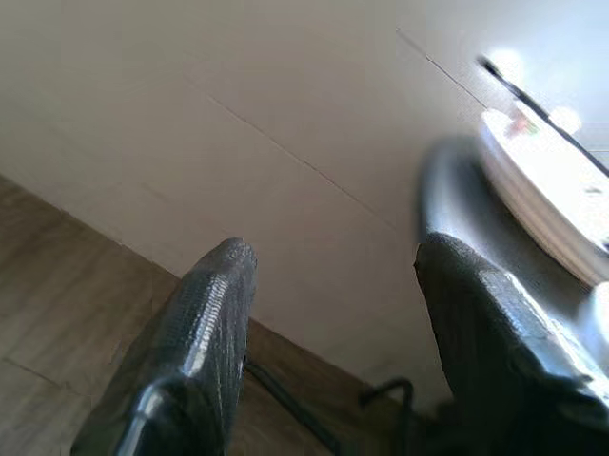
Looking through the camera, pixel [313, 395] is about 0.896 meters away.
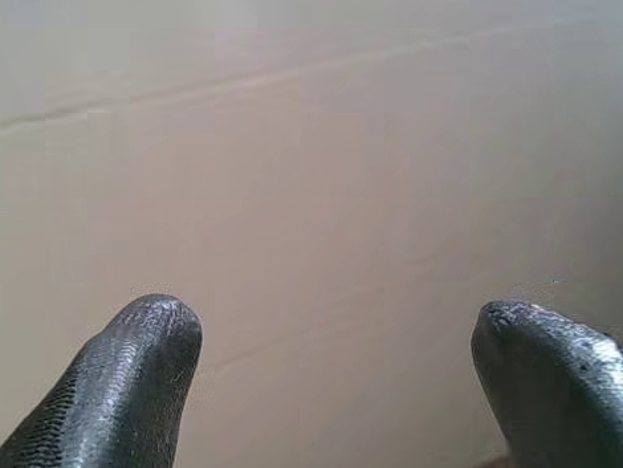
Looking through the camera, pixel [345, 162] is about 0.412 meters away.
